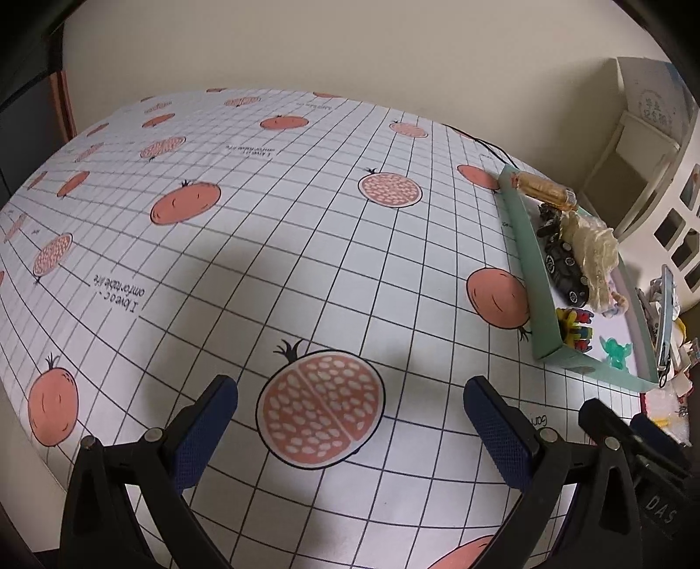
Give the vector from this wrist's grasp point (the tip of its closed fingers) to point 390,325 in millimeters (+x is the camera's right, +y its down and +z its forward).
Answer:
(27, -19, 37)

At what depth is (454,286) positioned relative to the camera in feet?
0.638

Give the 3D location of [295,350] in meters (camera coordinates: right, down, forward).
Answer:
(-0.029, 0.028, 0.150)

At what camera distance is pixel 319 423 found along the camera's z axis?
0.425 feet

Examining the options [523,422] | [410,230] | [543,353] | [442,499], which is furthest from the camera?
[410,230]

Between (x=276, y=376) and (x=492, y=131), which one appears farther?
(x=492, y=131)

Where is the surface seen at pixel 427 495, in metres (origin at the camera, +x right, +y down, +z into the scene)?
(0.043, 0.105, 0.113)

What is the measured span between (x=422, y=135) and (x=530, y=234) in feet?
0.884

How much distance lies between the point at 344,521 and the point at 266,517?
0.039 meters

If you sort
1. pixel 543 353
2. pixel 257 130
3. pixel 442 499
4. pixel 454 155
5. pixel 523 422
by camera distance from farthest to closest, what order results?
pixel 454 155, pixel 257 130, pixel 543 353, pixel 442 499, pixel 523 422

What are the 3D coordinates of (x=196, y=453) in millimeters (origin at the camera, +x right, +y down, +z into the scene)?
(-48, 48, 65)

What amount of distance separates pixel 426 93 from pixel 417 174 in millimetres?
357

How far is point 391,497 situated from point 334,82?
0.712m

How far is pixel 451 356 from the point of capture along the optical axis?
162 mm

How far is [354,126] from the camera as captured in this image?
348mm

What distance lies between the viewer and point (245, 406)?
12.8cm

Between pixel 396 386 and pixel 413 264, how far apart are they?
9.6cm

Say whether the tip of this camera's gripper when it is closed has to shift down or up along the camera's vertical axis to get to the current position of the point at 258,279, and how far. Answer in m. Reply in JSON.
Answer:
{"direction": "up", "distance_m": 0.049}

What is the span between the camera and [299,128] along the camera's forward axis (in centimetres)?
32.0

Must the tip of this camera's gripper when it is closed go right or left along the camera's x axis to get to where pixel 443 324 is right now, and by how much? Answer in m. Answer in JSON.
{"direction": "right", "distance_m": 0.065}

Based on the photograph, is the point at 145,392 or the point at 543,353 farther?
the point at 543,353

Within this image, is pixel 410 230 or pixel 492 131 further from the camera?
pixel 492 131

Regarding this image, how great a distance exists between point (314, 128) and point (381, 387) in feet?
1.157

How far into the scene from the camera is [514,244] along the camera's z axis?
243mm

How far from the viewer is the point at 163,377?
126 mm

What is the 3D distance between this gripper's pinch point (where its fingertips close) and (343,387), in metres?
0.017

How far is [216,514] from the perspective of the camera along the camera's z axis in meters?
0.092
